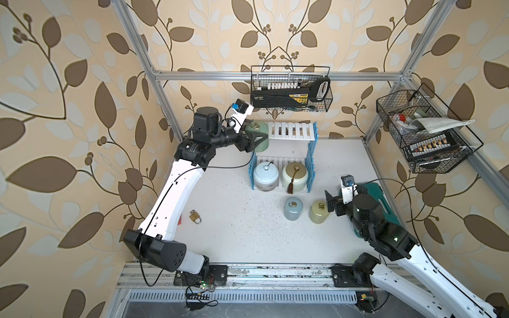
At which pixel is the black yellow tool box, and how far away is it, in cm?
(274, 97), 84.3 cm
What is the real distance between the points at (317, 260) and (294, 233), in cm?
13.8
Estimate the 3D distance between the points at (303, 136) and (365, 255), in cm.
50.4
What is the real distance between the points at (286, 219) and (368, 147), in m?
0.749
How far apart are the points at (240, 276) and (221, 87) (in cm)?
86.8
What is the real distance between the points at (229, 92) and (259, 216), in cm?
64.6
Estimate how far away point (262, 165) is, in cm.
92.5
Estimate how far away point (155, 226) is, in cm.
41.0
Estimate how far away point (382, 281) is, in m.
0.600
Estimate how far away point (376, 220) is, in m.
0.509
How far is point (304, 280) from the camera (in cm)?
74.8
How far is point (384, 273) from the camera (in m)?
0.613
